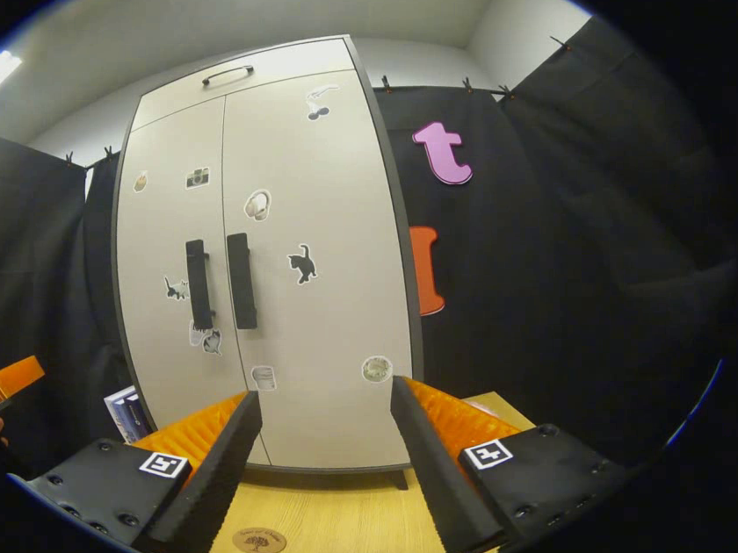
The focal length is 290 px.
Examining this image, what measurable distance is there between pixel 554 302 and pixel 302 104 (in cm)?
114.9

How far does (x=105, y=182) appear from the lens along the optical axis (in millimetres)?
643

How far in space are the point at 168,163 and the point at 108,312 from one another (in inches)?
29.71

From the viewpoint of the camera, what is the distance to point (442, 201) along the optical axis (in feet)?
3.074

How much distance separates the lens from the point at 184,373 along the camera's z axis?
36.0 cm

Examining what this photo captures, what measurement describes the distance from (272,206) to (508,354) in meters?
1.039

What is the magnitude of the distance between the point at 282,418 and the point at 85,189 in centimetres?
118.5

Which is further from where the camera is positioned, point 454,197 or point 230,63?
point 454,197

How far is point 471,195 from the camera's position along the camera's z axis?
3.091ft

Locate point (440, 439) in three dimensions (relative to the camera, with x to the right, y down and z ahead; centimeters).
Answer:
(3.1, 7.0, 8.9)

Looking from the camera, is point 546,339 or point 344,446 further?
point 546,339

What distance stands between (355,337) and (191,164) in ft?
1.344

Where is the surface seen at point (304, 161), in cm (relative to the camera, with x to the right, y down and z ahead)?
(-9.0, -19.6, 37.8)

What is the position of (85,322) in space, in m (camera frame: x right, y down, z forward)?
(-0.987, 0.207, 0.601)

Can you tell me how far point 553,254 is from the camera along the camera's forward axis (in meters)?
0.950

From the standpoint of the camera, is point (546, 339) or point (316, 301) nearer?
point (316, 301)

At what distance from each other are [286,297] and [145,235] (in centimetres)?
27.9

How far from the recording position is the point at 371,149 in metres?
0.388

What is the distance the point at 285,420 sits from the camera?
378 mm

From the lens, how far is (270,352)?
1.228ft

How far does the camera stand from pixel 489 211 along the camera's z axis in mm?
949
